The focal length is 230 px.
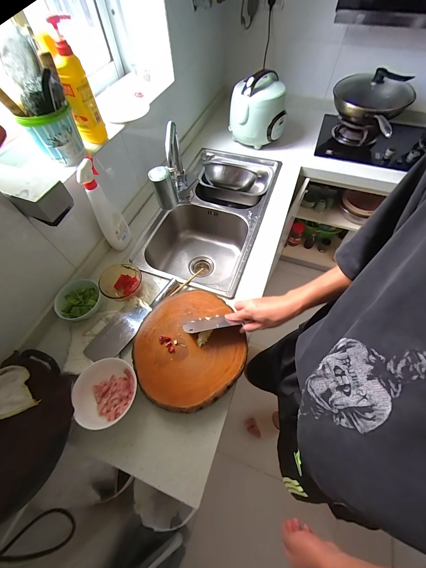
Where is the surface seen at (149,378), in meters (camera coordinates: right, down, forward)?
(-0.152, 0.227, 0.549)

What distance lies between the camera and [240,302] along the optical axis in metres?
0.569

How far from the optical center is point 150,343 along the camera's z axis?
0.601 meters

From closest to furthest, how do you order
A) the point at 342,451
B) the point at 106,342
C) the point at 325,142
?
the point at 342,451 < the point at 106,342 < the point at 325,142

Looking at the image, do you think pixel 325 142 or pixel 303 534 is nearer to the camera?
pixel 303 534

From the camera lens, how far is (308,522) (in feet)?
3.513

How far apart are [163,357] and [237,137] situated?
104.0 centimetres

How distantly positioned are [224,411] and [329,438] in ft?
0.981

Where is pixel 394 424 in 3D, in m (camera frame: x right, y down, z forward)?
(0.179, 0.140, 0.227)

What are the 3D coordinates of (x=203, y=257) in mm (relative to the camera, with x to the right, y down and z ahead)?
(-44, -119, 1035)

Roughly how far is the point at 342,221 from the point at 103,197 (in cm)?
121.1

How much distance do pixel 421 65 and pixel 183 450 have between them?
5.902ft

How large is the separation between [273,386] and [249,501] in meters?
0.816

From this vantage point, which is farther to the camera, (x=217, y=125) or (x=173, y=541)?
(x=217, y=125)

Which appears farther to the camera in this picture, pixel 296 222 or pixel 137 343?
pixel 296 222

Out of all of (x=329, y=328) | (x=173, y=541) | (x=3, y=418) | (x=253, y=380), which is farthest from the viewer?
(x=173, y=541)

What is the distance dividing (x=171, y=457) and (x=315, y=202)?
1361mm

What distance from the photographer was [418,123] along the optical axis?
1112mm

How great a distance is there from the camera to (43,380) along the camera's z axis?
1.626 feet

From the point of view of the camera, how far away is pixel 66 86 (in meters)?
0.554

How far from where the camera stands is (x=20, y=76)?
1.687 ft

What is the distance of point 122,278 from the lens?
0.732 metres

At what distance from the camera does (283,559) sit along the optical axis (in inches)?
40.37
